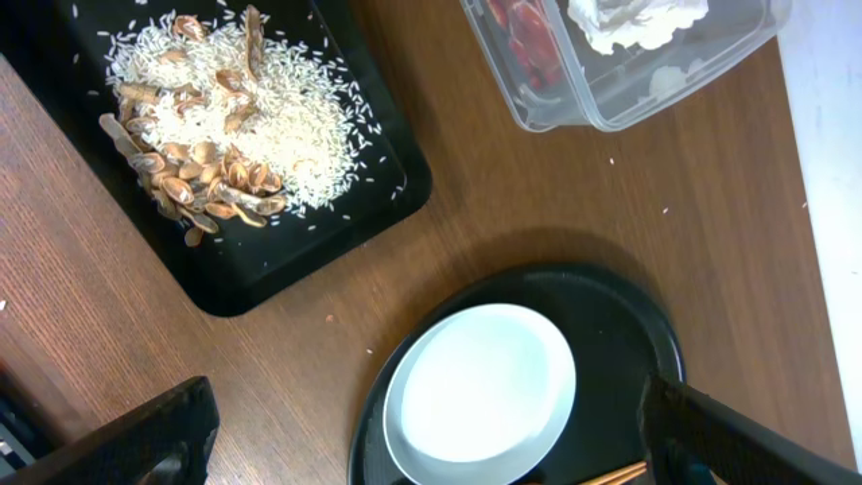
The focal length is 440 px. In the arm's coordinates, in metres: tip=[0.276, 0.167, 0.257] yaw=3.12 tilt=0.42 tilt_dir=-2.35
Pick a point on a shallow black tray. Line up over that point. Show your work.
Shallow black tray: pixel (237, 270)
Where the gripper would land: (331, 237)
Gap right in the image ≈ -0.070 m
Gap up in the image ≈ -0.024 m
Image right, in the arm's axes = (cos(yaw), sin(yaw)) = (cos(3.12), sin(3.12)) = (-1.000, 0.022)
Image up, in the arm's axes = (-sin(yaw), cos(yaw)) = (-0.022, -1.000)
Move = gap right · image right + gap up · image up = -0.070 · (-1.000, 0.022) + (-0.024) · (-0.022, -1.000) = (0.071, 0.022) m
Goal = tip + move = (0.276, 0.167) + (0.071, 0.022) = (0.347, 0.189) m
Length of the move = √(0.071² + 0.022²) = 0.074 m
Lined up to begin with (within 0.02 m)? 0.074 ≥ 0.02, so no
